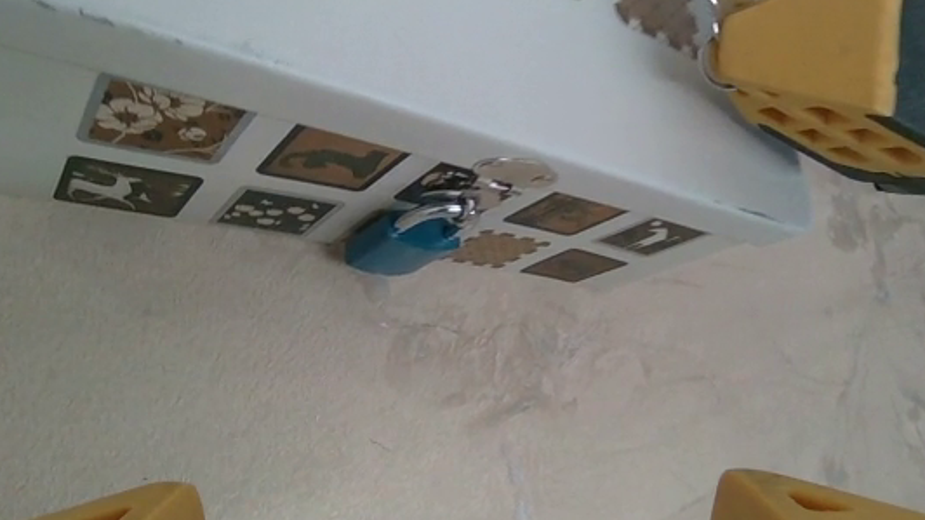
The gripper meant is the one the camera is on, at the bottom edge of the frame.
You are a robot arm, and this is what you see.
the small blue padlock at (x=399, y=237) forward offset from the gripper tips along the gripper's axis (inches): 3.8
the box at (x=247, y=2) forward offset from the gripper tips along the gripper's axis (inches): 2.1
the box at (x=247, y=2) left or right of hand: left
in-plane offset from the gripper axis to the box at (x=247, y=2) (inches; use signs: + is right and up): -1.4, 2.4
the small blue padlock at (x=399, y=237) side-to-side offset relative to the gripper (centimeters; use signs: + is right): -1.4
